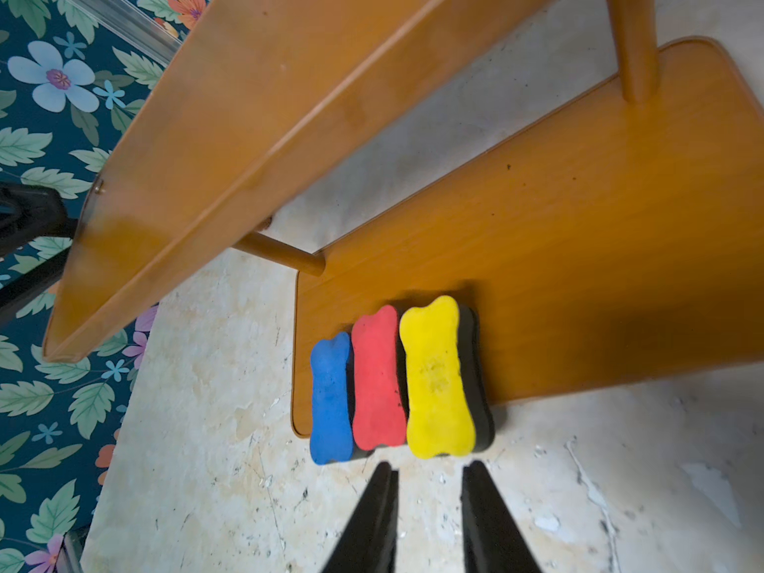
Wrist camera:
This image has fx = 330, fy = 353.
Question: How much more must the gripper move forward for its fingers to be level with the blue eraser near (333, 442)?
1. 7.1 centimetres 2. 11.4 centimetres
Answer: 1. 7.1 centimetres

Question: Identify the one nearer the gripper fingertips: the red eraser near (379, 423) or the yellow eraser near (442, 431).
1. the yellow eraser 2. the red eraser
Answer: 1. the yellow eraser

Question: Is the blue eraser near (333, 442) rightward of where the gripper currently is?
1. No 2. Yes
Answer: 1. No

